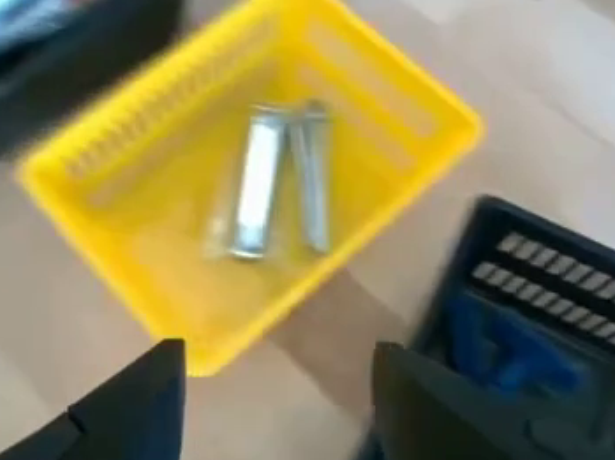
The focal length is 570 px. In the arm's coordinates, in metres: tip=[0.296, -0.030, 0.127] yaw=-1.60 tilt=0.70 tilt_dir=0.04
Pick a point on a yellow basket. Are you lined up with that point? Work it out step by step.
Yellow basket: pixel (125, 177)
Spot straight below the gripper: (275, 424)
Gap right in the picture ≈ -0.068 m
Gap up in the picture ≈ 0.110 m
Picture right, in the arm's axes = (cos(yaw), sin(yaw)) = (cos(-1.60), sin(-1.60)) = (-0.029, -1.000)
Picture up, in the arm's axes = (-sin(yaw), cos(yaw)) = (1.000, -0.029)
Move = gap right × picture right + gap up × picture up = -0.068 × (-0.029, -1.000) + 0.110 × (1.000, -0.029) = (0.112, 0.065) m
Goal = tip + move = (0.296, -0.030) + (0.112, 0.065) = (0.408, 0.035) m
Distance to move = √(0.112² + 0.065²) = 0.129 m
Lined up (within 0.02 m)? 0.129 ≥ 0.02, so no
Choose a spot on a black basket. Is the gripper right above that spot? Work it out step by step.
Black basket: pixel (41, 80)
Spot straight below the gripper: (275, 424)
Gap right in the picture ≈ -0.103 m
Gap up in the picture ≈ 0.147 m
Picture right, in the arm's axes = (cos(yaw), sin(yaw)) = (cos(-1.60), sin(-1.60)) = (-0.029, -1.000)
Picture up, in the arm's axes = (-sin(yaw), cos(yaw)) = (1.000, -0.029)
Move = gap right × picture right + gap up × picture up = -0.103 × (-0.029, -1.000) + 0.147 × (1.000, -0.029) = (0.150, 0.099) m
Goal = tip + move = (0.296, -0.030) + (0.150, 0.099) = (0.446, 0.069) m
Distance to move = √(0.150² + 0.099²) = 0.180 m
Lined up (within 0.02 m)? 0.180 ≥ 0.02, so no
